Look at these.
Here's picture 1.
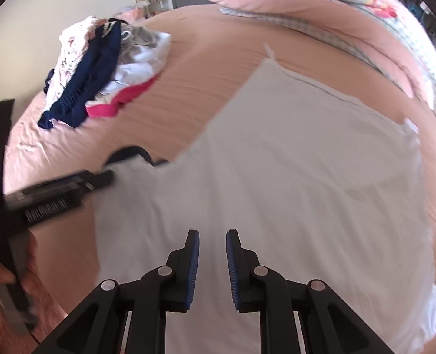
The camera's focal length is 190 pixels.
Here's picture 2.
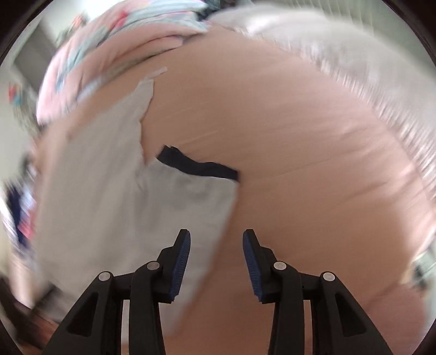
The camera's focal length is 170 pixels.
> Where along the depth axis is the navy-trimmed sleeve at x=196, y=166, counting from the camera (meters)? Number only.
0.142
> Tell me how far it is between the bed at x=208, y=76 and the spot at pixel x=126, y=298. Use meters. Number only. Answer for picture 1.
0.329
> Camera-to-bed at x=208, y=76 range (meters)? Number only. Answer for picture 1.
0.296
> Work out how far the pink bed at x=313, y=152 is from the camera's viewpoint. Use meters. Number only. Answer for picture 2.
0.121
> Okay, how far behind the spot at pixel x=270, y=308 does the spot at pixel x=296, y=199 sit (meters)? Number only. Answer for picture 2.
0.024
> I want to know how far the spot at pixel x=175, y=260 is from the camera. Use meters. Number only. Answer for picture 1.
0.085
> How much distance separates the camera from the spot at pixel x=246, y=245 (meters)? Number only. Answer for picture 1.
0.159
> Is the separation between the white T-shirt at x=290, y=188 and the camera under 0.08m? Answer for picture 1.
no
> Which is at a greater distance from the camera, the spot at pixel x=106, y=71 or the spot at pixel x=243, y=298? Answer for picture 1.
spot at pixel x=106, y=71
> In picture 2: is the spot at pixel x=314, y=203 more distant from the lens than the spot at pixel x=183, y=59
no
